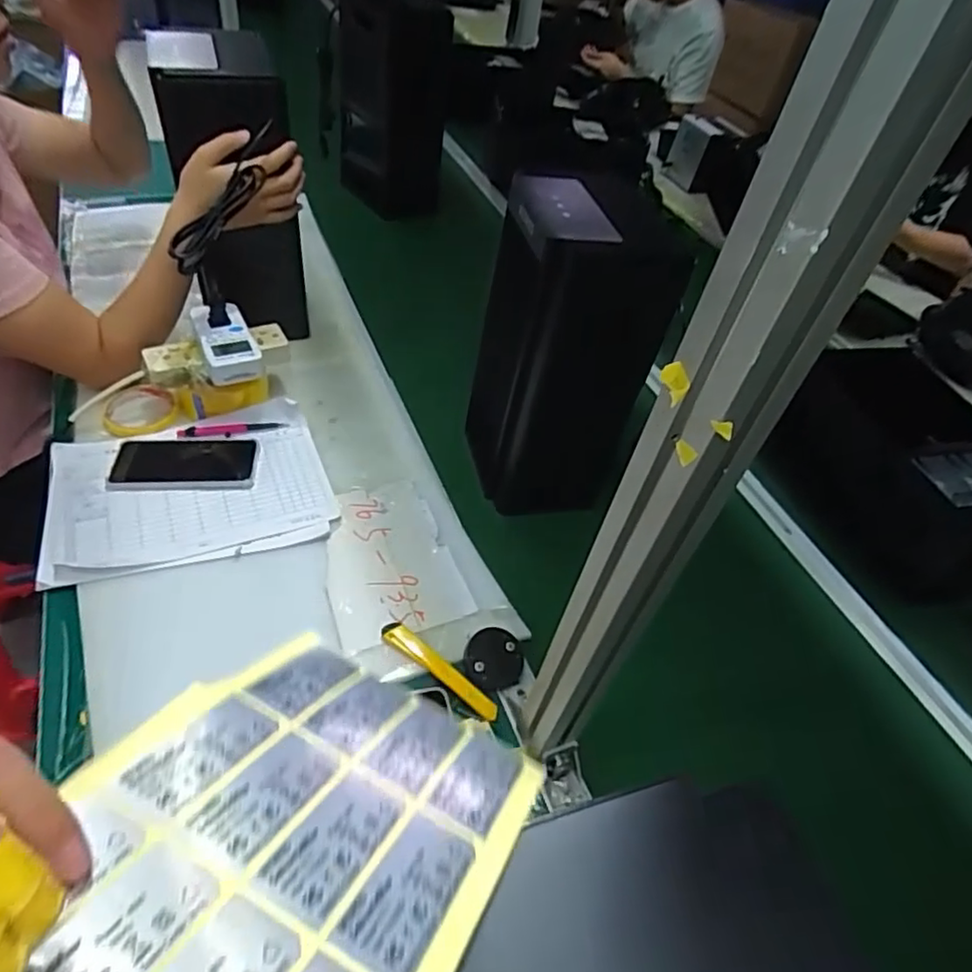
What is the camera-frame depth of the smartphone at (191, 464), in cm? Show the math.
Opposite edges: (112, 465), (256, 464)
Physical span parallel to the image plane ≈ 17.6 cm
Span in pixels = √((256 − 112)² + (465 − 464)²) = 144 px
Focal length ≈ 640 px
Distance = focal length × physical span ÷ span in pixels = 640 × 17.6 ÷ 144 = 78.2 cm
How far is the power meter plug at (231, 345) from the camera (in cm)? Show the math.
Opposite edges: (204, 305), (228, 385)
Physical span parallel to the image plane ≈ 10.3 cm
Span in pixels = √((228 − 204)² + (385 − 305)²) = 84 px
Distance = focal length × physical span ÷ span in pixels = 640 × 10.3 ÷ 84 = 78.5 cm
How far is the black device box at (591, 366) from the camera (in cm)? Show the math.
Opposite edges: (611, 176), (545, 512)
Physical span parallel to the image plane ≈ 39.9 cm
Span in pixels = √((611 − 545)² + (512 − 176)²) = 342 px
Distance = focal length × physical span ÷ span in pixels = 640 × 39.9 ÷ 342 = 74.7 cm
